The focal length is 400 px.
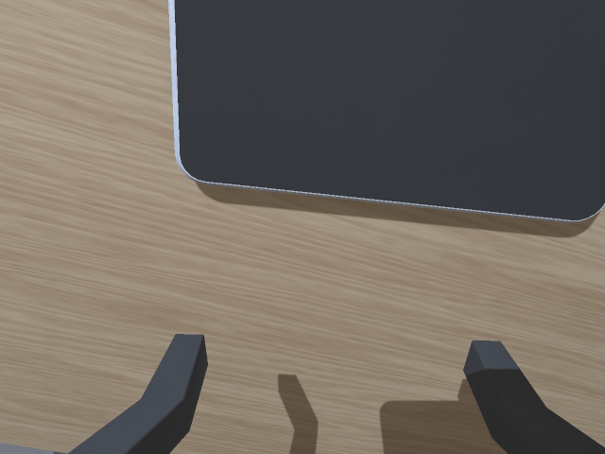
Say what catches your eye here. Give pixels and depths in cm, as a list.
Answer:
- phone [396, 101]: 11.7 cm

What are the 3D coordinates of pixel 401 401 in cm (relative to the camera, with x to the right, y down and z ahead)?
(4.8, 8.5, 19.6)

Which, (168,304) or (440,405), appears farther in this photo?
(440,405)

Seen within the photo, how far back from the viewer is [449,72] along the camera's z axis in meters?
0.113

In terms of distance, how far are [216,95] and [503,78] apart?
8.2cm

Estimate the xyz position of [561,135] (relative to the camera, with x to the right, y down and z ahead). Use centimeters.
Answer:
(7.8, -2.8, 12.2)

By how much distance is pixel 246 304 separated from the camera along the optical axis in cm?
16.5

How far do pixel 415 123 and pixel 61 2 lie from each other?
105 mm

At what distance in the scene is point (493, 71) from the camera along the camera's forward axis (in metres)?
0.113

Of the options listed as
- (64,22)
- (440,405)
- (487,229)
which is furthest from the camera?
(440,405)

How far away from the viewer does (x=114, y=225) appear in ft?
0.481

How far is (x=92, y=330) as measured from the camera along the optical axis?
0.172 meters

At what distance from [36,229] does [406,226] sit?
0.444 feet

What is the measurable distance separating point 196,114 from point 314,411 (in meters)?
0.153

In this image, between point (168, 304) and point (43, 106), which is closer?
point (43, 106)

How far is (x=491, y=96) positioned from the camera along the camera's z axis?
116mm

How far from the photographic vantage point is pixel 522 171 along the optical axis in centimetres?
12.8

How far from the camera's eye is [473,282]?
0.160 m
